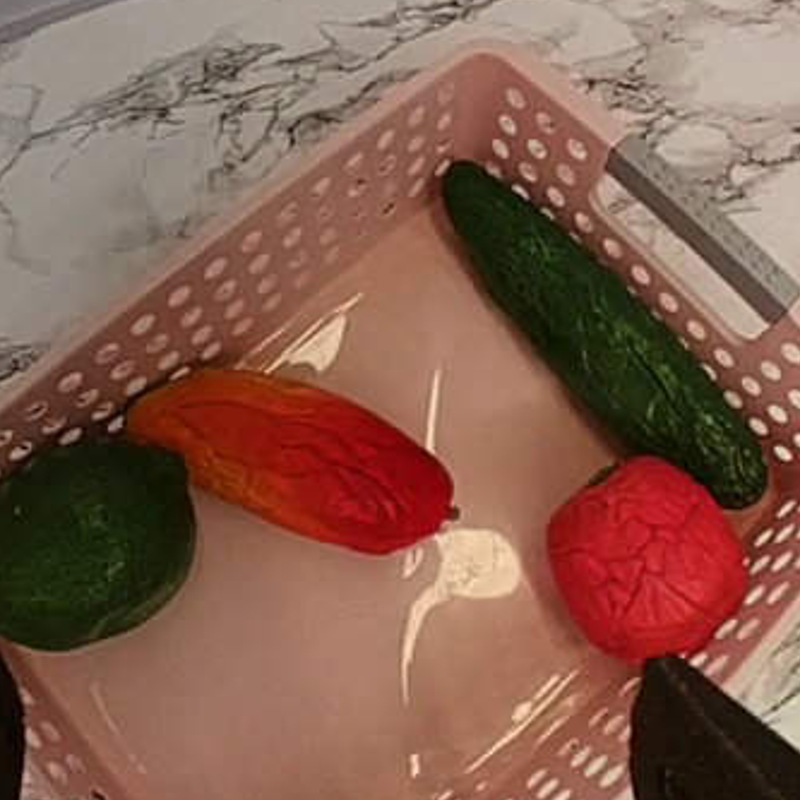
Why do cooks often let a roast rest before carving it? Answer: Resting helps the meat hold on to more of its juices when it is cut.
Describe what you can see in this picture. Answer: A pink plastic basket with holes in its sides holds a long dark green cucumber-like item, a wrinkled red tomato-like item, an elongated orange-red item and a rounded dark green item, with dark gripper tips showing at the lower edges.
How much lateral travel brings the tool tip in line with the pink basket at 255,251? No need to be exact. Answer: left: 0.02 m
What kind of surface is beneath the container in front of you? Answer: It is a white surface with a dark-veined marble pattern.
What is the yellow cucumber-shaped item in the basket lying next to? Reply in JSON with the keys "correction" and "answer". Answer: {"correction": "The cucumber-shaped item is dark green, not yellow.", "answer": "It lies along the side of the basket with the grey handle, next to the round red item."}
How much farther forward along the tool axis is the pink basket at 255,251 than the fingertips? No need to be exact. Answer: about 0.19 m
